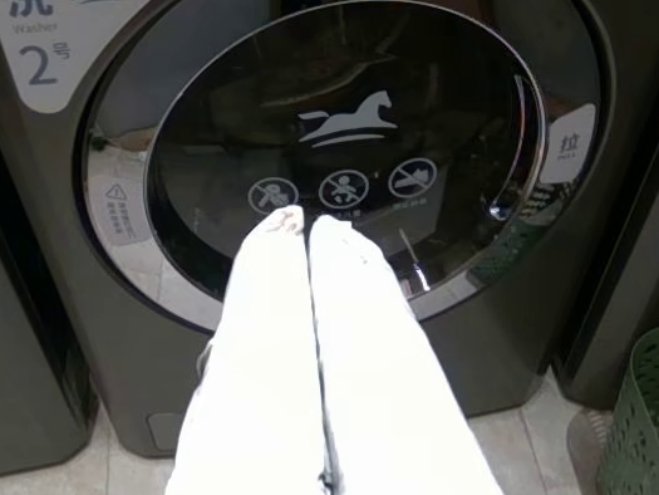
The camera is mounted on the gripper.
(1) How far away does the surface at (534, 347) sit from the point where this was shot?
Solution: Around 123.7cm.
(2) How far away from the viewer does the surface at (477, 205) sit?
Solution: I'd estimate 97.7cm.
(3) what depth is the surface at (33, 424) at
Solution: Roughly 117.6cm from the viewpoint.
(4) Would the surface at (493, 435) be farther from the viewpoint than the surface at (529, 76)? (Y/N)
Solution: Y
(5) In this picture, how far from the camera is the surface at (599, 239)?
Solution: 110.0cm or so.
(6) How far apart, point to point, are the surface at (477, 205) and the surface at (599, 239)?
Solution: Just about 21.6cm.
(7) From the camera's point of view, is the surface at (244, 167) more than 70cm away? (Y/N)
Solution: Y
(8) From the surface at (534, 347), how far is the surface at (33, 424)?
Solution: That's roughly 74.7cm.
